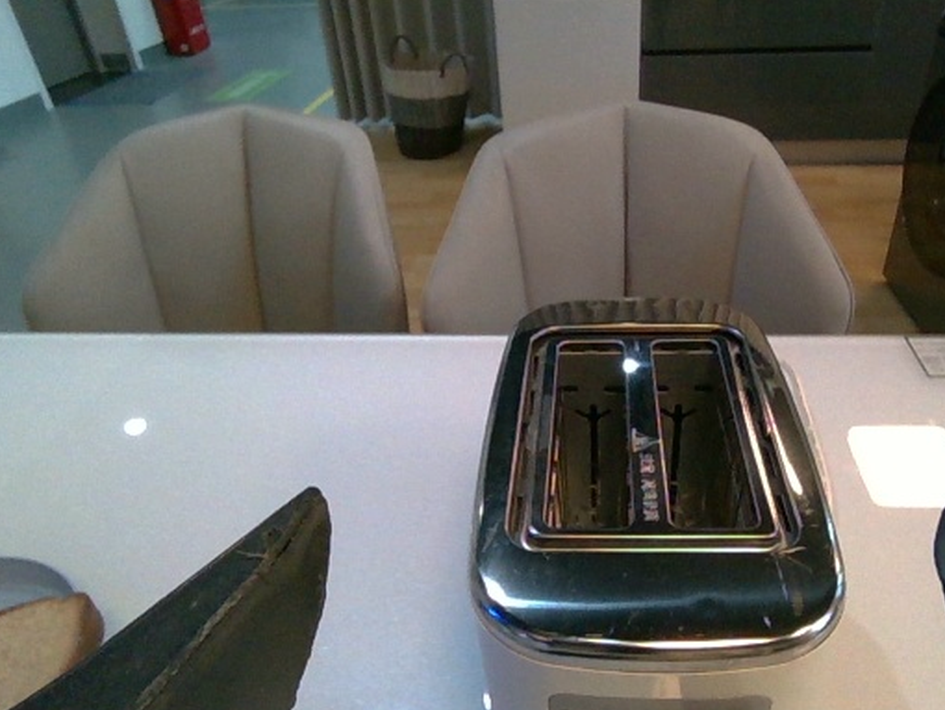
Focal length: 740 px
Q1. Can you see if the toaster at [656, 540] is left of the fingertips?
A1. no

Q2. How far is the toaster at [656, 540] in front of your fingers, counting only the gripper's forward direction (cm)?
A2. The fingertips would draw level with the toaster at [656, 540] after a forward move of 14.2 cm.

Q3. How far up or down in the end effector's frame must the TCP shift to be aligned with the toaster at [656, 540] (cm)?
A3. In the end effector's frame, the vertical correction needed to align with the toaster at [656, 540] is 14.3 cm down.

